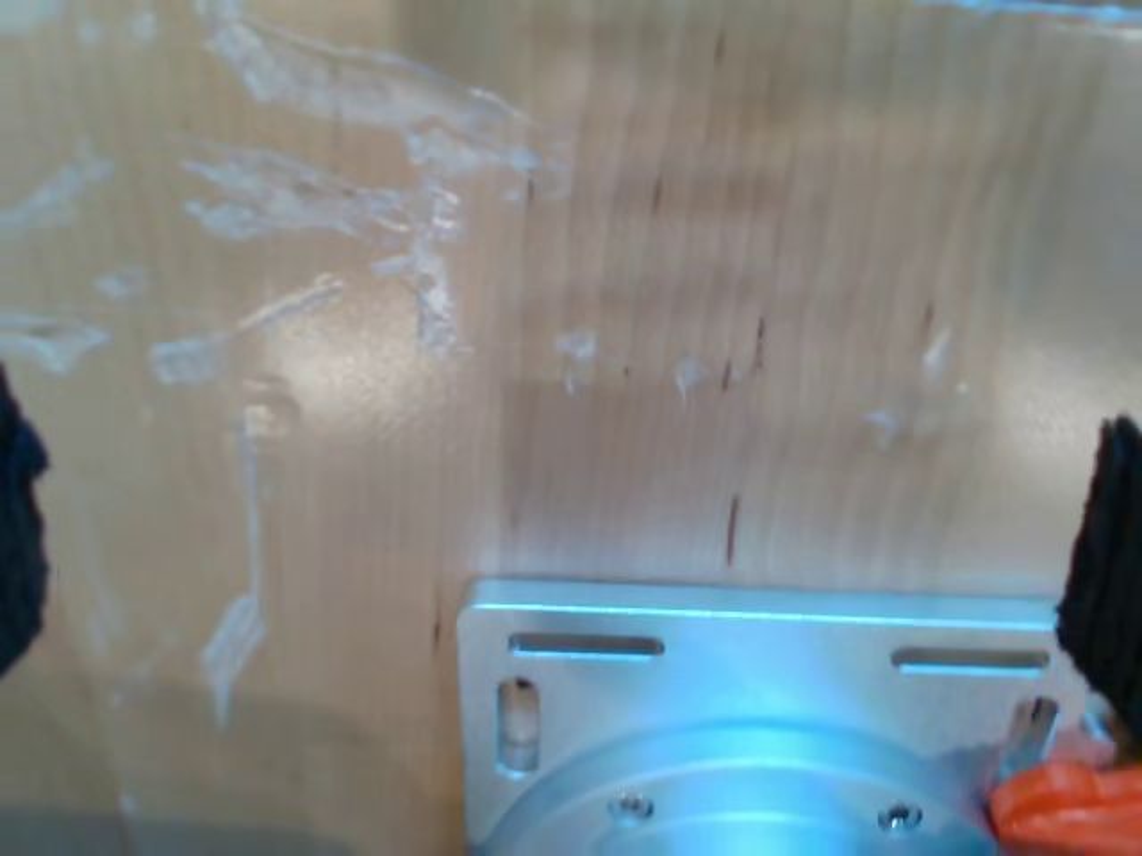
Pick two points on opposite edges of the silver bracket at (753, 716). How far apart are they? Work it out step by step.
Actual size ≈ 13.0 cm
Edge pixels: (461, 716), (1103, 716)
Size in the image = 1103 − 461 = 642 px
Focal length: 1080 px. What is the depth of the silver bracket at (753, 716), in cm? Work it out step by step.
Distance from the camera = focal length × actual size ÷ size in the image = 1080 × 13.0 ÷ 642 = 21.9 cm
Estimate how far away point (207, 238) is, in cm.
17.4
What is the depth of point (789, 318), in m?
0.180
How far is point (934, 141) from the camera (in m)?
0.164
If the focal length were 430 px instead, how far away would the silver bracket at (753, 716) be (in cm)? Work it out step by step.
Distance from the camera = focal length × actual size ÷ size in the image = 430 × 13.0 ÷ 642 = 8.7 cm
